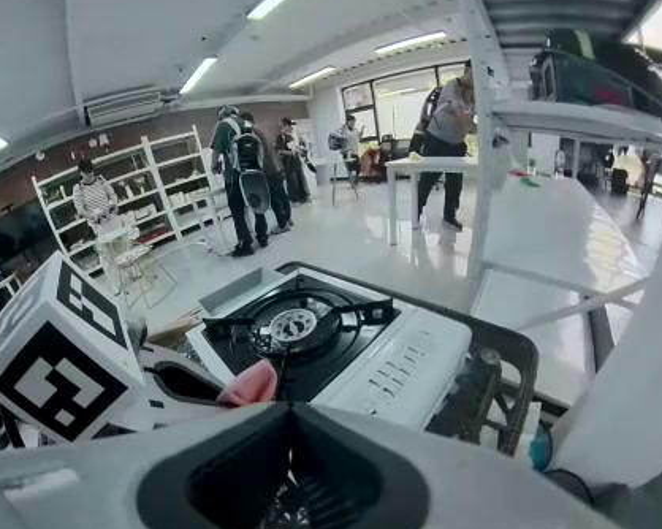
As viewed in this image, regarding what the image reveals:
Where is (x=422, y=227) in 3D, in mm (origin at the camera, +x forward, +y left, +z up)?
(2723, -1058, 435)

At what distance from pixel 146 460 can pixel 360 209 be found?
12.303 ft

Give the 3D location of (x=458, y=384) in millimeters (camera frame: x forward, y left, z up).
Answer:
(302, -187, -166)

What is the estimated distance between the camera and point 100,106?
2.318 m

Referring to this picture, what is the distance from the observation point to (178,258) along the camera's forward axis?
2.912 metres

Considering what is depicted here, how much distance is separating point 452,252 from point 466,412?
212.0cm

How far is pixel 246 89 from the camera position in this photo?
14.445ft

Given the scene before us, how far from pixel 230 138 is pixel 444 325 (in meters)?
2.737

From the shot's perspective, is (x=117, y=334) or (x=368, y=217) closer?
(x=117, y=334)

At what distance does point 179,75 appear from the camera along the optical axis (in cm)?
290.0

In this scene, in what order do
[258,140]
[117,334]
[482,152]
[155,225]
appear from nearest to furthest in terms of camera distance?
[117,334]
[482,152]
[258,140]
[155,225]

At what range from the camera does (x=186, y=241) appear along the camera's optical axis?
3.580 metres

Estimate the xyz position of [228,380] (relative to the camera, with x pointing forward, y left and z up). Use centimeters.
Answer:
(24.1, 11.7, -13.7)

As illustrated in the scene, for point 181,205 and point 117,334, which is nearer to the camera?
point 117,334

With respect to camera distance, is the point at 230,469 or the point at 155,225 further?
the point at 155,225

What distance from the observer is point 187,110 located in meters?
3.687

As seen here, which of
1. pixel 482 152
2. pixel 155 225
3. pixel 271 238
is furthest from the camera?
pixel 155 225

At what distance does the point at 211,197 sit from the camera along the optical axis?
8.445 ft

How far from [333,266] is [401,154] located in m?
4.024

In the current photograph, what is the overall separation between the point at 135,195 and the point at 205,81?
2.483m

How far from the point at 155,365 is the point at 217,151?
2812 mm

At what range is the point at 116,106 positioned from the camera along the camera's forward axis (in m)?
2.582

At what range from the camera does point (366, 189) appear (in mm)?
4837
